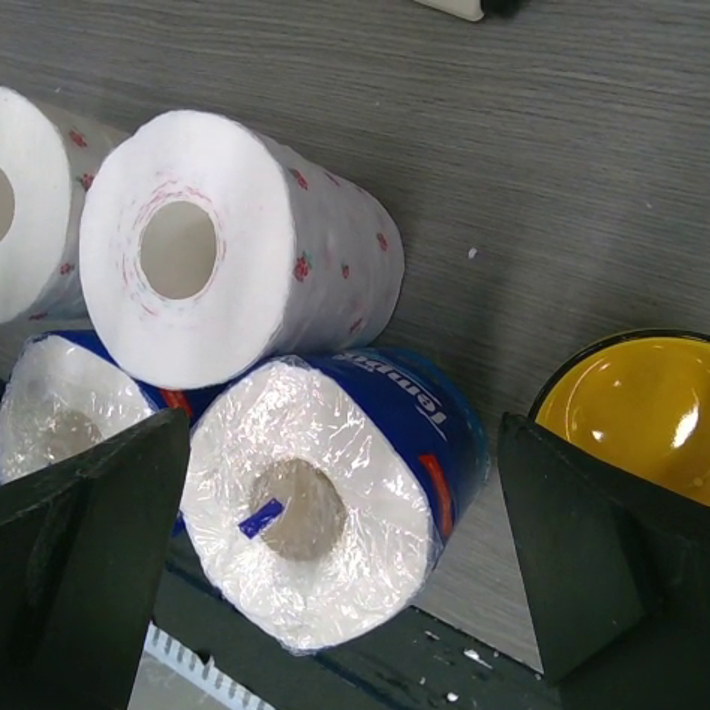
Q1. Name the side of the roll at 232,255 where the yellow cup at 682,411 is, left or right. Return JSON.
A1. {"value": "right"}

Q2. If one arm comes in from the left edge of the photo and another from the right, which arm is nearer to the roll at 232,255, right or left? Return JSON.
A2. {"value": "left"}

Q3. If fog creeps into the image from the bottom edge, which of the yellow cup at 682,411 or the roll at 232,255 is swallowed first? Return JSON.
A3. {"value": "the yellow cup"}

Q4. If the gripper ignored the item closer to the image's bottom edge, which of the roll at 232,255 or the yellow cup at 682,411 would it pick? Return JSON.
A4. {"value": "the roll"}

